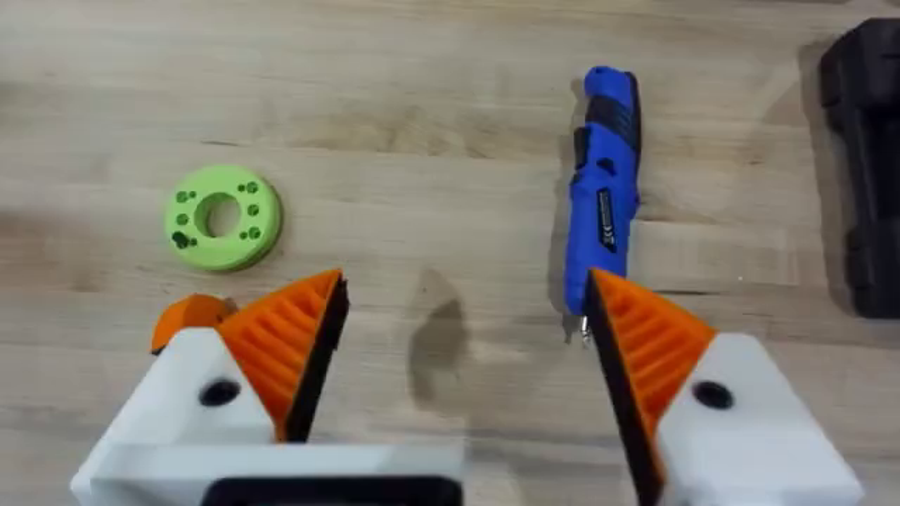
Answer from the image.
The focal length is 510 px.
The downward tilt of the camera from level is 80 degrees.
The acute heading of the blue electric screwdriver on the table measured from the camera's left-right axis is 85 degrees.
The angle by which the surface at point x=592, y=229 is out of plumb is 69 degrees.
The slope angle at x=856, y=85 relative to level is 76 degrees.
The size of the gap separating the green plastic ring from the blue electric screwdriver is 23 centimeters.
